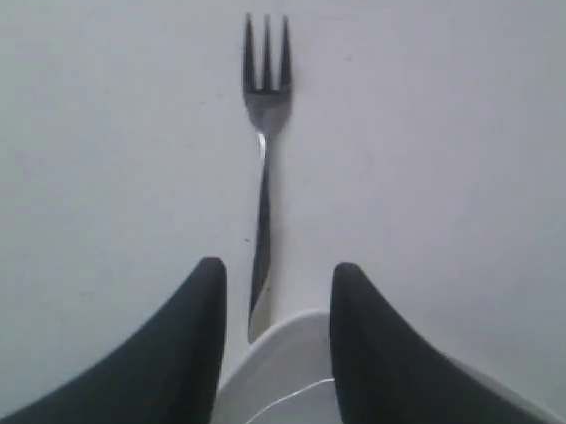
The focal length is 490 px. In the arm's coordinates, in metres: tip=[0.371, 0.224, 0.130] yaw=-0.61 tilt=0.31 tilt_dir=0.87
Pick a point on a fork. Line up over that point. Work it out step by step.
Fork: pixel (268, 101)
Where the gripper would land: (272, 248)
Error right in the image ≈ -0.004 m
Error up in the image ≈ 0.072 m
Image right, in the arm's axes = (cos(yaw), sin(yaw)) = (cos(-0.61), sin(-0.61)) = (0.820, -0.573)
Image up, in the arm's axes = (-sin(yaw), cos(yaw)) = (0.573, 0.820)
Move = error right * image right + error up * image up = -0.004 * (0.820, -0.573) + 0.072 * (0.573, 0.820) = (0.038, 0.061) m
Target = tip + move = (0.371, 0.224) + (0.038, 0.061) = (0.409, 0.285) m
Distance to move = sqrt(0.038^2 + 0.061^2) = 0.072 m
Lined up already (within 0.02 m)? 0.072 >= 0.02, so no
